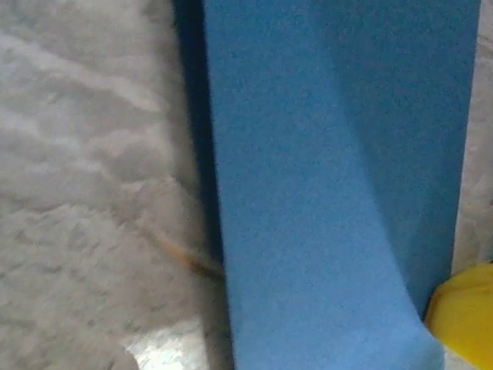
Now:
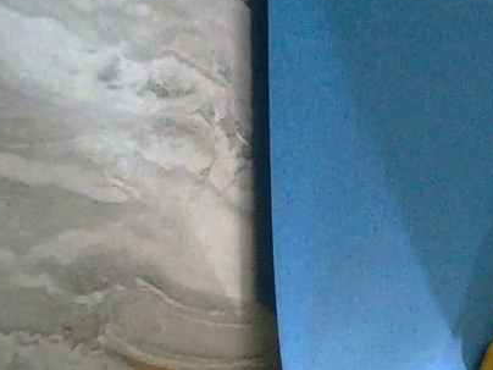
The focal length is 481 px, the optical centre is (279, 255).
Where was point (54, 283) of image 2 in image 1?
[106, 170]
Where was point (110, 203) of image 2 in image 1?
[148, 111]
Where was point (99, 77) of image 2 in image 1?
[142, 12]
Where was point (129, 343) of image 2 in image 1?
[160, 229]
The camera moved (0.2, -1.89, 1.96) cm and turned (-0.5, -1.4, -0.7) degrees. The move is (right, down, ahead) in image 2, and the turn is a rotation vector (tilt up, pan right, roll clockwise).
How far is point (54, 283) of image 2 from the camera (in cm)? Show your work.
In image 1: (106, 170)
Lens distortion: small
Corrected for the turn = (106, 170) rotated by (0.5, 1.4, 0.7) degrees = (120, 164)
Disparity in y = 164 − 283 = -119 px
Pixels from centre = 164 − 255 = -91 px
Depth = (focal length × move down − pixels from centre × move ahead) ÷ disparity = (481 × (-1.89) − (-91) × 1.96) ÷ (-119) = (-909.09 − (-178.36)) ÷ (-119) = -730.73 ÷ (-119) = 6.1 cm
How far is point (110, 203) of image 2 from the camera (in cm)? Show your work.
In image 1: (148, 111)
Lens distortion: small
Corrected for the turn = (148, 111) rotated by (0.5, 1.4, 0.7) degrees = (162, 106)
Disparity in y = 106 − 203 = -97 px
Pixels from centre = 106 − 255 = -149 px
Depth = (focal length × move down − pixels from centre × move ahead) ÷ disparity = (481 × (-1.89) − (-149) × 1.96) ÷ (-97) = (-909.09 − (-292.04)) ÷ (-97) = -617.05 ÷ (-97) = 6.4 cm
